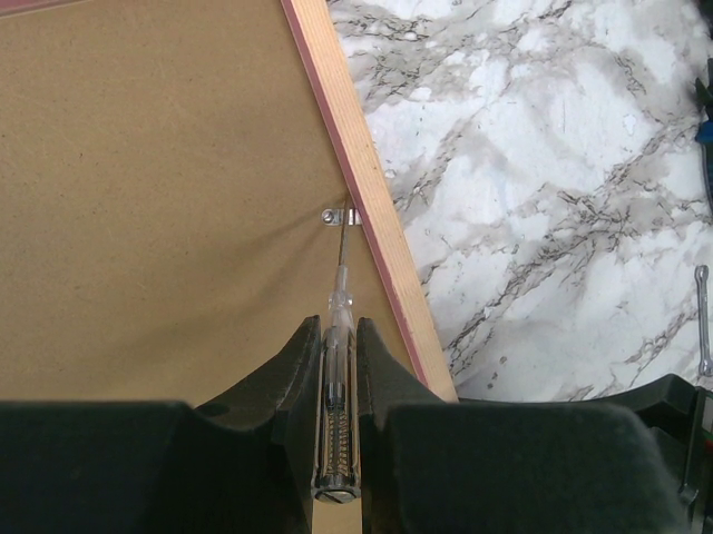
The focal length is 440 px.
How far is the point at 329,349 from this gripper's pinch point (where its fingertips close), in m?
0.020

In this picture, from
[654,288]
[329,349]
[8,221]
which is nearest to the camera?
[329,349]

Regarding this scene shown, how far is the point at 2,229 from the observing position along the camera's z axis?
15.3 cm

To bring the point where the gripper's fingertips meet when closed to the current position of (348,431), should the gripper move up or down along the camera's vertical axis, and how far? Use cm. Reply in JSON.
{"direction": "down", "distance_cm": 2.0}

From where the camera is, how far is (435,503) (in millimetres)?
29

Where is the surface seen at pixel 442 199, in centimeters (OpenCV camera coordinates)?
(4.7, -4.1, 24.8)

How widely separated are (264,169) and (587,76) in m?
0.230

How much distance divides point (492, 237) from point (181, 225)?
17.9cm

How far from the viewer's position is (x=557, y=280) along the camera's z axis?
0.982 ft

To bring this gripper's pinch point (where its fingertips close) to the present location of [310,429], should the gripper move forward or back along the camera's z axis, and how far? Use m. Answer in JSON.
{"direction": "back", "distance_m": 0.046}

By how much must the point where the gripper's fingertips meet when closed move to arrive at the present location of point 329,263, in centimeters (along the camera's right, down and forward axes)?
(-0.8, -2.3, 6.2)

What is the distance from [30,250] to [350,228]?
0.129 meters

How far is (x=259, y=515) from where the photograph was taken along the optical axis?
63mm

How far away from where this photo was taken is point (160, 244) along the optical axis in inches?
6.95

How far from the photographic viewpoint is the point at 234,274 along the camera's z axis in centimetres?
19.2

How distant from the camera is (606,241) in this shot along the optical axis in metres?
0.317

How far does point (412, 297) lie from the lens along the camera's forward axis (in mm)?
223

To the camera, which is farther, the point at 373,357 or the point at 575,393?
the point at 575,393

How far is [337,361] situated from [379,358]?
0.024 metres

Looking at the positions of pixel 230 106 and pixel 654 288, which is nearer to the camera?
pixel 230 106

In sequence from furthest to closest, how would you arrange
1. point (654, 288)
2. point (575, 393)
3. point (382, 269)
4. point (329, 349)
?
1. point (654, 288)
2. point (575, 393)
3. point (382, 269)
4. point (329, 349)

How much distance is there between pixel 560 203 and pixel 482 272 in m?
0.078

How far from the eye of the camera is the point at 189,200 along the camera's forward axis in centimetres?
17.9

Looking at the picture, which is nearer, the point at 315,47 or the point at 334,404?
the point at 334,404

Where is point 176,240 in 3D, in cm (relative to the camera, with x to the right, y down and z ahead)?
(-7.6, -1.3, 17.9)

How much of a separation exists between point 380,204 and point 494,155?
9.5 centimetres

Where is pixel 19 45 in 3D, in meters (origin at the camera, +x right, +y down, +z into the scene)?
(-0.116, -0.078, 0.147)
